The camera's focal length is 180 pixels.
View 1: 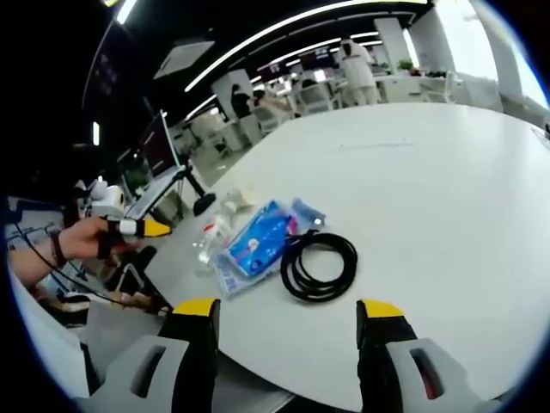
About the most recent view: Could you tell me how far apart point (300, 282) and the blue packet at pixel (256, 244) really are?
~10.9 centimeters
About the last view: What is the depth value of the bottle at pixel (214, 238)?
36.2 centimeters.
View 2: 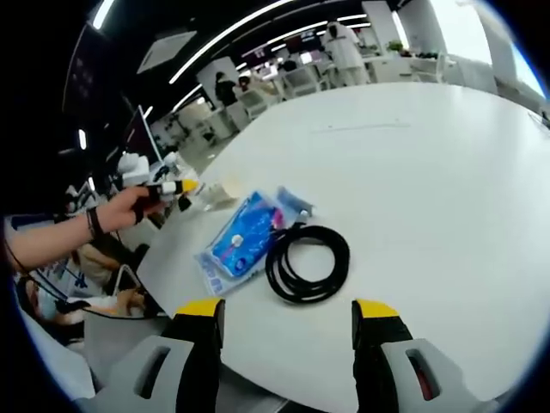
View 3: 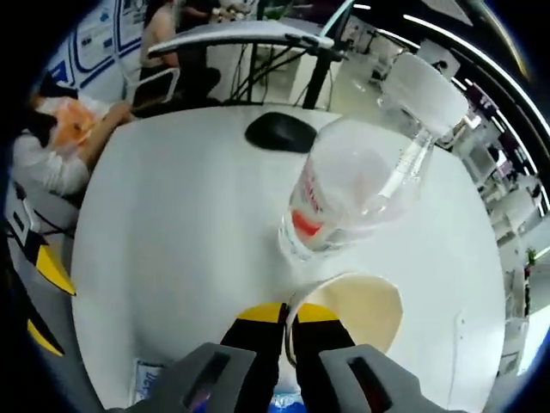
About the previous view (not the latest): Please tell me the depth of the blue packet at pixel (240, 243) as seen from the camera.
The camera is 28.4 centimeters from the blue packet at pixel (240, 243).
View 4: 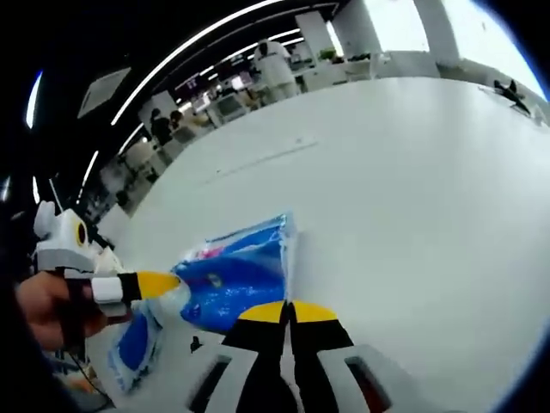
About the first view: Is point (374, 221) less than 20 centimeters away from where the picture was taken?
Nope.
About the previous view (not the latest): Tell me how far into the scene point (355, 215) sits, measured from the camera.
I'd estimate 7.6 centimeters.
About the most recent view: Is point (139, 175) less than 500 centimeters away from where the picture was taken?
Yep.
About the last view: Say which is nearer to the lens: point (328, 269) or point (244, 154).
Point (328, 269).
